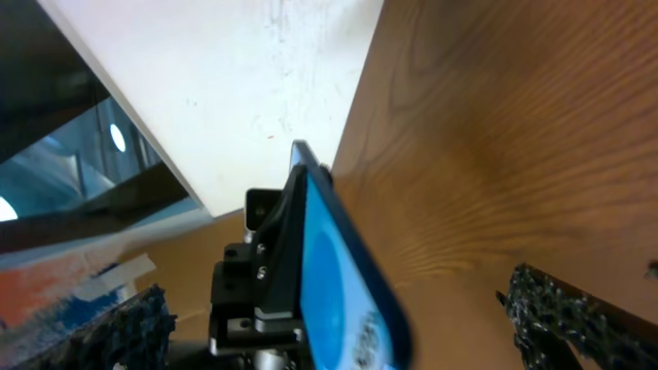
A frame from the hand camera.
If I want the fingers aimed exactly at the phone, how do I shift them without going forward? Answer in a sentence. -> The alignment correction needed for the phone in the tool frame is 1.0 centimetres to the right and 1.6 centimetres down.
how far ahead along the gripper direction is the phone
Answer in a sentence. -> Ignoring sideways offset, the phone is ahead of the fingertips along the tool axis by 0.9 centimetres.
